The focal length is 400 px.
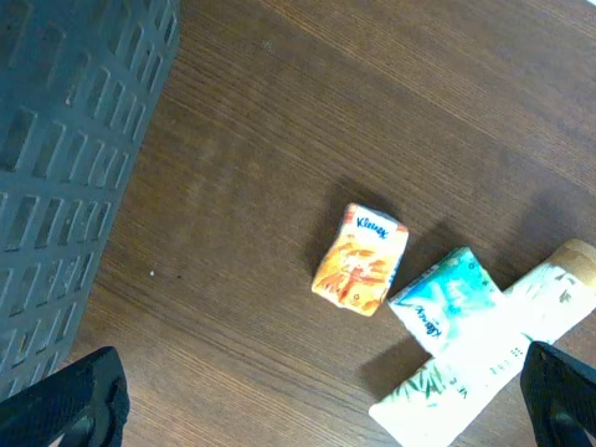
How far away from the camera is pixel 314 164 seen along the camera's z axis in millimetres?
332

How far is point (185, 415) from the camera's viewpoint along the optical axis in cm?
32.9

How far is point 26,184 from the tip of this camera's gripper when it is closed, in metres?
0.16

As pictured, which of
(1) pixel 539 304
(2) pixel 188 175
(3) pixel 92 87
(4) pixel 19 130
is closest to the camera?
(4) pixel 19 130

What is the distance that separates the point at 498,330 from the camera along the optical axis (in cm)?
29.3

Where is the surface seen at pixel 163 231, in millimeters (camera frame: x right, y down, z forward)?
(-107, 6, 331)

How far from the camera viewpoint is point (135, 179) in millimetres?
330

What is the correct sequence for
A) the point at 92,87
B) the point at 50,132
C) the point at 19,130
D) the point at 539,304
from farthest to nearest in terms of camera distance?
1. the point at 539,304
2. the point at 92,87
3. the point at 50,132
4. the point at 19,130

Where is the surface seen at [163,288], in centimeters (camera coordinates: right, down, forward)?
(-10.7, 5.2, 33.0)

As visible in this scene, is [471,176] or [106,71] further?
[471,176]

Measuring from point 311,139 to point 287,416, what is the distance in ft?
0.75

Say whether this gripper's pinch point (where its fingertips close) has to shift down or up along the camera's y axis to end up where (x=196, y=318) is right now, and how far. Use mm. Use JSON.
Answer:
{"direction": "down", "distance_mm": 42}

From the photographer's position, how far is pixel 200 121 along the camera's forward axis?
332mm

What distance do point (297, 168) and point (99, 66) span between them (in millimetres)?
162

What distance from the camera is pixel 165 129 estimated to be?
33.2cm

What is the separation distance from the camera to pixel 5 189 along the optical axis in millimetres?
171

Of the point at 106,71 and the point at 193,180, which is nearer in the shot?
the point at 106,71

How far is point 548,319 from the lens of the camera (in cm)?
28.4

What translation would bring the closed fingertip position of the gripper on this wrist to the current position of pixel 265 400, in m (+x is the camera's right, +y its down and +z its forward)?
(-0.032, 0.110, 0.234)

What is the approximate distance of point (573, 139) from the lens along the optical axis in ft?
1.09

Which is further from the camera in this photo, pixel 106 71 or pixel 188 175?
pixel 188 175

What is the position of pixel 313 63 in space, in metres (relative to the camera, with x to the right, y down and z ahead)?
(0.013, -0.132, 0.333)

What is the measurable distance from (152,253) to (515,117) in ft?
1.06

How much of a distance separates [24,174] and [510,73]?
1.162ft

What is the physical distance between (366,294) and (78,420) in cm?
24.4

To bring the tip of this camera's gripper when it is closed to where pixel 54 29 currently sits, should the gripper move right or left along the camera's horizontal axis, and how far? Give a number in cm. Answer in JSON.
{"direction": "left", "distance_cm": 10.2}

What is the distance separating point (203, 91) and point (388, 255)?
0.20m
